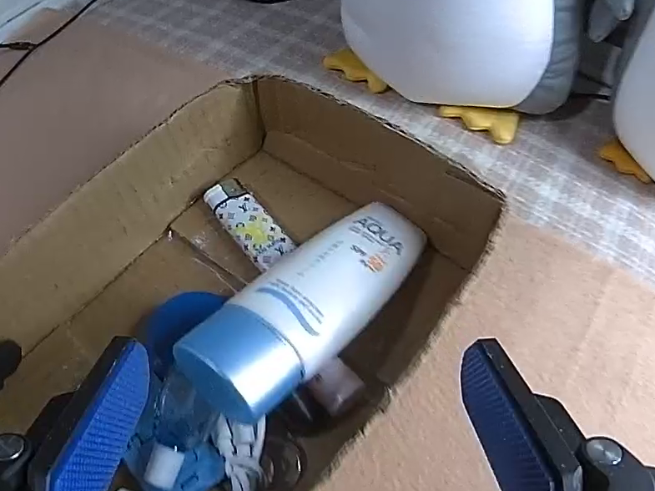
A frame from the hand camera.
Tell me the width of the blue cap in the real world.
Edge to edge, the blue cap spans 4 cm.
If you measured from the camera, would the box or the sunscreen tube at x=293, y=316 be closer?
Weighing the box against the sunscreen tube at x=293, y=316 for camera distance, the nearer is the sunscreen tube.
Across, is the sunscreen tube at x=293, y=316 bigger than 6 cm?
No
At what distance from the camera does the blue cap appear?
The distance from the camera to the blue cap is 18 cm.
